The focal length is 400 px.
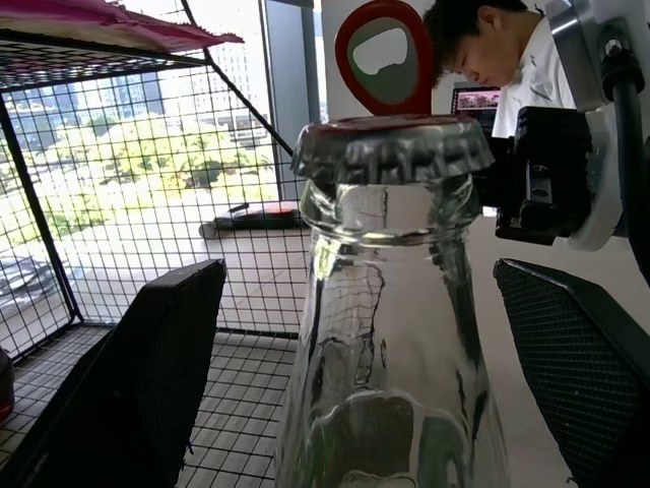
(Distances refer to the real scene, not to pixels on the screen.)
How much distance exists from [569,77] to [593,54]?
0.012 meters

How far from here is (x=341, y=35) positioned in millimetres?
98

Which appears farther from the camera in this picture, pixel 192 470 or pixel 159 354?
pixel 192 470

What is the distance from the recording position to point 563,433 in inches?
2.77

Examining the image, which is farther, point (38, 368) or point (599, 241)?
point (38, 368)

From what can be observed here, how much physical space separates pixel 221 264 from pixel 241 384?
0.199m

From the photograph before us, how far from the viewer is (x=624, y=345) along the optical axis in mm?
62

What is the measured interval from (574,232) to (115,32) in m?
0.202

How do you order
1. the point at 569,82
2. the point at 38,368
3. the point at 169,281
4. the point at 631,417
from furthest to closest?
the point at 38,368 > the point at 569,82 > the point at 169,281 > the point at 631,417

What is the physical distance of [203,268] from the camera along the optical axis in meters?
0.089

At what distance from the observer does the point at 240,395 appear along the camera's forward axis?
0.857 ft

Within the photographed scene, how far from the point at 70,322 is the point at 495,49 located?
3.249 feet

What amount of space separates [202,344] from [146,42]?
16.7 cm

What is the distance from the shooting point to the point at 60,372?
11.69 inches

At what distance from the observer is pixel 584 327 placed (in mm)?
69

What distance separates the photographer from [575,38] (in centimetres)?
13.0

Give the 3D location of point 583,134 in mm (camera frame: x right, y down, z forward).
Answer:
(101, -43, 156)

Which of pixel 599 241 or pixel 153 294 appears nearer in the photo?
pixel 153 294

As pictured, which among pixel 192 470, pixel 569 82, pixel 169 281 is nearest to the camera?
pixel 169 281

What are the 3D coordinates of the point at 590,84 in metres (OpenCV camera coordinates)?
(0.088, -0.053, 0.133)

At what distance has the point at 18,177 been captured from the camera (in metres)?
0.328

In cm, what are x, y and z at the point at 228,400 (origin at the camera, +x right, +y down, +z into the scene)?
(-6.3, 10.2, 25.9)
